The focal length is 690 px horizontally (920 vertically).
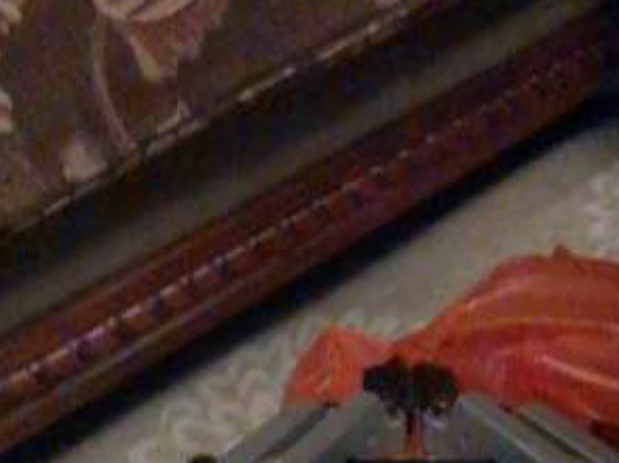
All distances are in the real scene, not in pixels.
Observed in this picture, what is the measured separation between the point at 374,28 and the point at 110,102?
261 millimetres

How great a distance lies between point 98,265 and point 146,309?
0.06 m

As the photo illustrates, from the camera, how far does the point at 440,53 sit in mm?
828

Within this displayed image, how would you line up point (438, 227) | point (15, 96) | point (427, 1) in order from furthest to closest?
1. point (438, 227)
2. point (427, 1)
3. point (15, 96)

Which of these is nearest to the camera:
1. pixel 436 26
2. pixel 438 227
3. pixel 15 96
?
pixel 15 96

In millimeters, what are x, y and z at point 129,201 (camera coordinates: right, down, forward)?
(-184, -25, 733)

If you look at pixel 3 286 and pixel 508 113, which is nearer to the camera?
pixel 3 286

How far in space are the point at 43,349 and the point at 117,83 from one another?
0.24 metres

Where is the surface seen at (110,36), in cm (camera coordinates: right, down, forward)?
(-17.4, -13.0, 61.6)

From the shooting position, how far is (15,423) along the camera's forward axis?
0.74 meters

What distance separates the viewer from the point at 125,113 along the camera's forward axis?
0.63 meters

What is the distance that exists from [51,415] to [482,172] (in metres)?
0.63

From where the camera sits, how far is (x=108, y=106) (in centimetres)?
62.4

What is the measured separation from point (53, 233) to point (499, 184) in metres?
0.59

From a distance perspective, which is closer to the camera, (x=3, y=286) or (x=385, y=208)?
(x=3, y=286)

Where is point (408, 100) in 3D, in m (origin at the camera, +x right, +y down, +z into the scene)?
(0.123, -0.121, 0.833)

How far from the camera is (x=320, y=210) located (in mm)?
815

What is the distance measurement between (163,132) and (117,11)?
9.0cm

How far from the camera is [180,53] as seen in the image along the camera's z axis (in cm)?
63.6

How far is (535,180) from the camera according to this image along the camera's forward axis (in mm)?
957

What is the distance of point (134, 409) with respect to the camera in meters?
0.86

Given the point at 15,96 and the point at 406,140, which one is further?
the point at 406,140

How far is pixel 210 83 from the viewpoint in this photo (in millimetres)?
648
